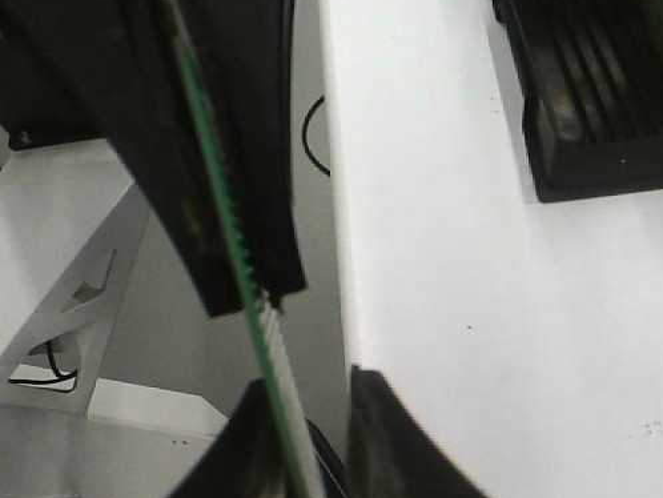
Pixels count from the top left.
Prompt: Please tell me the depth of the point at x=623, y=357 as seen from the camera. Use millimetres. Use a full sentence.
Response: Looking through the camera, the point at x=623, y=357 is about 303mm away.

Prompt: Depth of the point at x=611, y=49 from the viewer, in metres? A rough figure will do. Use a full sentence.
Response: The distance from the camera to the point at x=611, y=49 is 0.35m.

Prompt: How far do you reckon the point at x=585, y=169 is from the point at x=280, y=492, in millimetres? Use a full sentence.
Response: The direct distance between the point at x=585, y=169 and the point at x=280, y=492 works out to 284mm.

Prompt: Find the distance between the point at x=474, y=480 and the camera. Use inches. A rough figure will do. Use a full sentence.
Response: The point at x=474, y=480 sits 11in from the camera.

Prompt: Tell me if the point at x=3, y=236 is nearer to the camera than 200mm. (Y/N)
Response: N

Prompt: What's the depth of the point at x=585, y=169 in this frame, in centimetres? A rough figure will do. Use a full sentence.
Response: The depth of the point at x=585, y=169 is 33cm.

